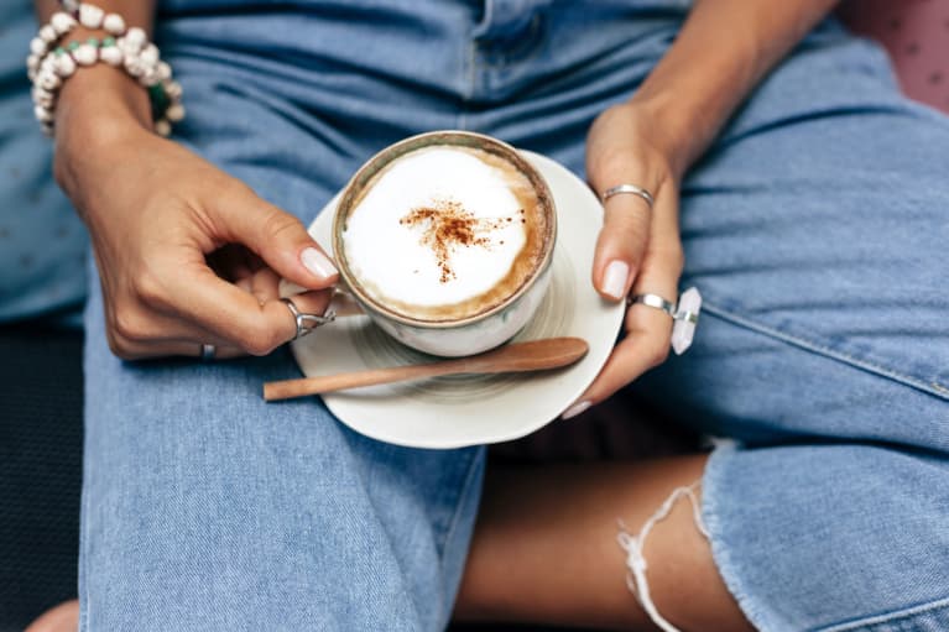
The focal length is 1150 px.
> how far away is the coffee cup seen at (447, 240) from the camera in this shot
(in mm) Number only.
487
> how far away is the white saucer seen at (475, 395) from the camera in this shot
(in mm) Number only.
509
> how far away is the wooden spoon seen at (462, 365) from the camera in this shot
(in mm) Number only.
504
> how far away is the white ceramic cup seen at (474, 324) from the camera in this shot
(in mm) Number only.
466
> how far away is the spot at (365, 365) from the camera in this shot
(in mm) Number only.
515
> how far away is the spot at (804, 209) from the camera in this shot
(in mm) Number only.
581
